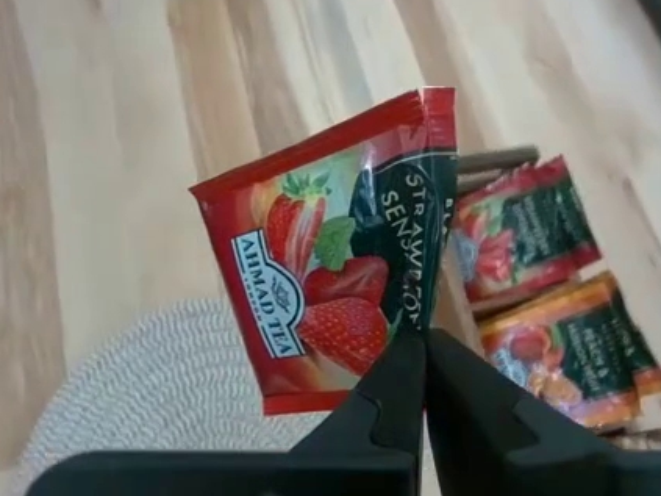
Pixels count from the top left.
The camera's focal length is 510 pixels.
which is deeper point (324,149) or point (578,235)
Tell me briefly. Probably point (578,235).
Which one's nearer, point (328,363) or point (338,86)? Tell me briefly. Closer: point (328,363)
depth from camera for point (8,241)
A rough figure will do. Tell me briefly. I'd say 12 in.
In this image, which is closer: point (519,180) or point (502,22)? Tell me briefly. Point (519,180) is closer to the camera.
